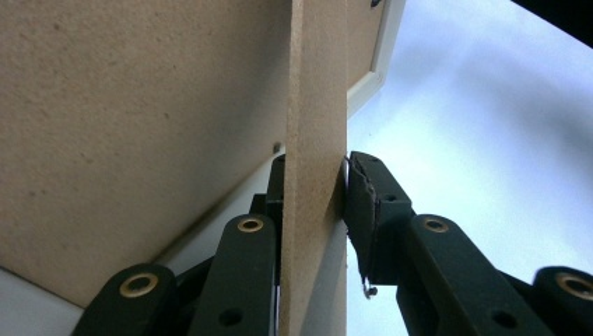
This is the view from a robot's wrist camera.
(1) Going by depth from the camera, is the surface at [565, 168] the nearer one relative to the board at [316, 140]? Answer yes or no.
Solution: no
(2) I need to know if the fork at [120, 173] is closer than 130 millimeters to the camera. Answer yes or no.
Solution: not in frame
